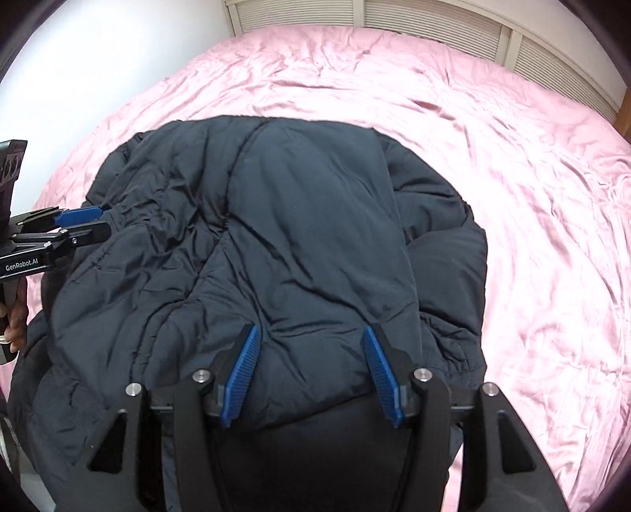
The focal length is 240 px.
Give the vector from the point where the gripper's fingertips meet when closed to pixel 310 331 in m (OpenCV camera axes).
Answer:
(-0.002, -0.001, 0.001)

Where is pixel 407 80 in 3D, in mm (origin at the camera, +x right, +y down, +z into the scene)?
(203, -395, 378)

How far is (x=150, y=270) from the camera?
0.153m

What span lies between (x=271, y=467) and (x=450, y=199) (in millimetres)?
240

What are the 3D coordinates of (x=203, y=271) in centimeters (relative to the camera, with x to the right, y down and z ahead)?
(-7.6, 0.4, 15.7)

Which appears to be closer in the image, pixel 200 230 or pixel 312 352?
pixel 312 352

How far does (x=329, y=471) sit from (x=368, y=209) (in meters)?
0.151

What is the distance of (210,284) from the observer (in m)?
0.149

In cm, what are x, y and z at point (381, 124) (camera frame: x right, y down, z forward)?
(10.2, -21.1, 30.9)

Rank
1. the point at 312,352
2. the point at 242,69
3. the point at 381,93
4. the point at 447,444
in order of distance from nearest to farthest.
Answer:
the point at 447,444, the point at 312,352, the point at 381,93, the point at 242,69

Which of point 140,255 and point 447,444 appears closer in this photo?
point 447,444

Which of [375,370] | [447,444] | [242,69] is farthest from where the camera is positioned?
[242,69]

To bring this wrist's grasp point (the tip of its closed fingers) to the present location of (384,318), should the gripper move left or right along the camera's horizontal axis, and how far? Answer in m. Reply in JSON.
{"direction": "right", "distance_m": 0.038}

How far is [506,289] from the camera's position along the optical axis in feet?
0.638

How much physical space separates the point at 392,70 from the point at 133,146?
549 mm

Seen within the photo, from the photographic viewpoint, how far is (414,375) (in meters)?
0.073

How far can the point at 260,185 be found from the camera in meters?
0.154

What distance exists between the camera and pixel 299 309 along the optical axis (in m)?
0.135

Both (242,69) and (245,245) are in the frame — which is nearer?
(245,245)

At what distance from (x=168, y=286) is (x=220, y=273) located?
0.041m

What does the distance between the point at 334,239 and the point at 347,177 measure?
44 mm

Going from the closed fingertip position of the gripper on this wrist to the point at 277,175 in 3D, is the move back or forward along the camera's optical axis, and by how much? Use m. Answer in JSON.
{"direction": "forward", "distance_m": 0.023}

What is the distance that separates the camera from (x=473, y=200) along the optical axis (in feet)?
0.800

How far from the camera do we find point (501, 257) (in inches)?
8.23

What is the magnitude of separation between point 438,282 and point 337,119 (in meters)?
0.298

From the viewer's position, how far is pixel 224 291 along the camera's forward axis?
0.481ft

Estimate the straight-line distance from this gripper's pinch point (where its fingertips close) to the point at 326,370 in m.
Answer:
0.022
